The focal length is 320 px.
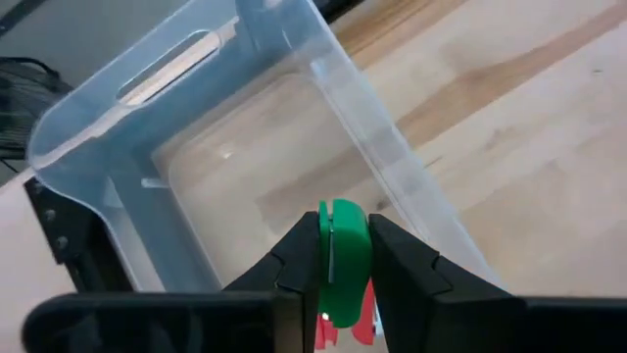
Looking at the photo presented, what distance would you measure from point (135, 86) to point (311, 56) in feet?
0.33

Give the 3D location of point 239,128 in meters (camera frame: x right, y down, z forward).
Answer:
(-0.049, -0.033, 0.205)

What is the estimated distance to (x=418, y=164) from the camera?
183 mm

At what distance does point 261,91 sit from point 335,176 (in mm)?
73

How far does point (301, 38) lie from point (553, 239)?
0.598 ft

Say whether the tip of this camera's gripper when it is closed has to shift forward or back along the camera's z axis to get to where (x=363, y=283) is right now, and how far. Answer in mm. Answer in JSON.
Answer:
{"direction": "back", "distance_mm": 19}

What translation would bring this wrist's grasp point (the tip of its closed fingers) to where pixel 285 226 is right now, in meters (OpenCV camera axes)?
(-0.029, 0.010, 0.087)

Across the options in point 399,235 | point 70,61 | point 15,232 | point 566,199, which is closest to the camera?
point 399,235

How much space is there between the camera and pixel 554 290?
167 mm

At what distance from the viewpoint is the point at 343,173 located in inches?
7.53

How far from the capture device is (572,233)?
167mm

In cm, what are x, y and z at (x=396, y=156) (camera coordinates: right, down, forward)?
(4.7, -1.4, 18.6)

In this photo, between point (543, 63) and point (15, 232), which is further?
point (15, 232)

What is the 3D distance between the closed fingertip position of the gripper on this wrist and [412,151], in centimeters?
9.5

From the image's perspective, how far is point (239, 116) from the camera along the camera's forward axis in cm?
20.6

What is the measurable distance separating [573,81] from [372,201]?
0.416ft

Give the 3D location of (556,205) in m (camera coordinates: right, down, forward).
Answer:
(0.130, 0.014, 0.169)

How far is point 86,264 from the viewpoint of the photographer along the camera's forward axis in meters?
0.20

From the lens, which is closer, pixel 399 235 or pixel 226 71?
pixel 399 235

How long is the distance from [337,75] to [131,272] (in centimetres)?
16.9

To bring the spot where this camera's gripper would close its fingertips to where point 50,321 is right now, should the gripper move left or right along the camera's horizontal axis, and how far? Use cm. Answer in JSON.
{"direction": "left", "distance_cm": 3.9}

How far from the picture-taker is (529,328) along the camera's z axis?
0.127ft

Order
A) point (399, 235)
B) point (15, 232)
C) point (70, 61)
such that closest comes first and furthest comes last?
1. point (399, 235)
2. point (15, 232)
3. point (70, 61)

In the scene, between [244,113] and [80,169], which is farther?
[244,113]

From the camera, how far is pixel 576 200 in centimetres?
16.8

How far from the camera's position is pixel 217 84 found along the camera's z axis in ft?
0.65

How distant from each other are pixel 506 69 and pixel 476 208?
80 mm
